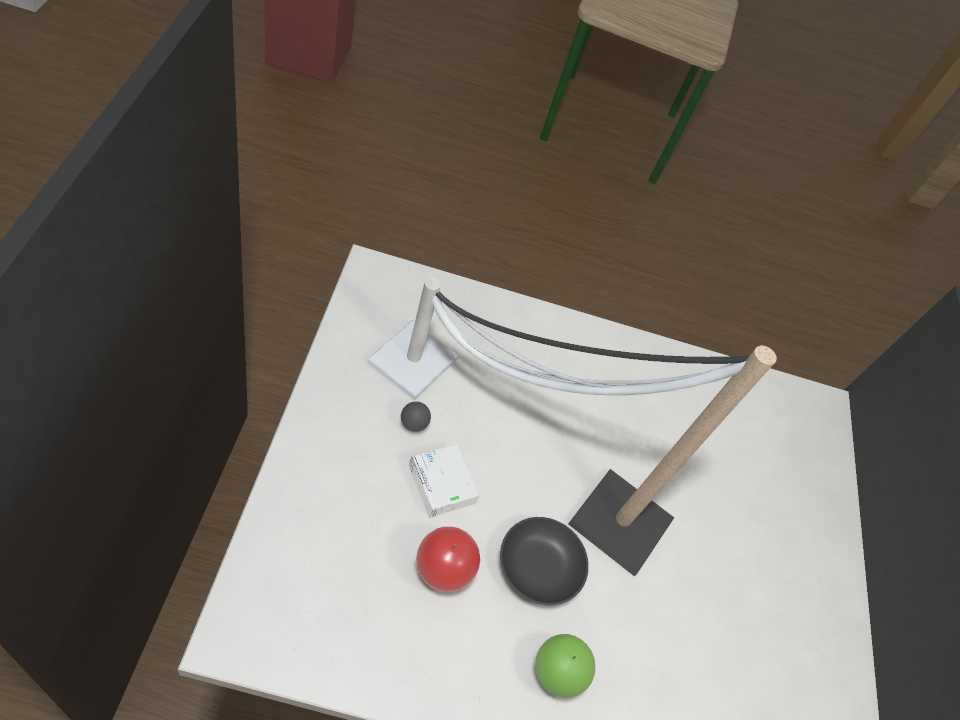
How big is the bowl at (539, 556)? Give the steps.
Actual size ≈ 11.9 cm
Edges: (511, 528), (576, 593)
Size in the image = √((576 − 511)² + (593 − 528)²) = 92 px
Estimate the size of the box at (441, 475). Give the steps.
Actual size ≈ 8.6 cm
Edges: (432, 451), (455, 509)
Size in the image = √((455 − 432)² + (509 − 451)²) = 62 px
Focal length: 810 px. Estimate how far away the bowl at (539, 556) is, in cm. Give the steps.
Depth = focal length × actual size / size in the image = 810 × 11.9 / 92 = 104.8 cm
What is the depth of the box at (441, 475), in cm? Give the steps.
Depth = focal length × actual size / size in the image = 810 × 8.6 / 62 = 112.4 cm
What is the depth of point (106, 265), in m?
0.896
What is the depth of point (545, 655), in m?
0.963
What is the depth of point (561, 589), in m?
1.061
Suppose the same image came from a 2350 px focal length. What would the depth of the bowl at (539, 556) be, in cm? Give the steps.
Depth = focal length × actual size / size in the image = 2350 × 11.9 / 92 = 304.0 cm
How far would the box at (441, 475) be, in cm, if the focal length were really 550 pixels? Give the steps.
Depth = focal length × actual size / size in the image = 550 × 8.6 / 62 = 76.3 cm
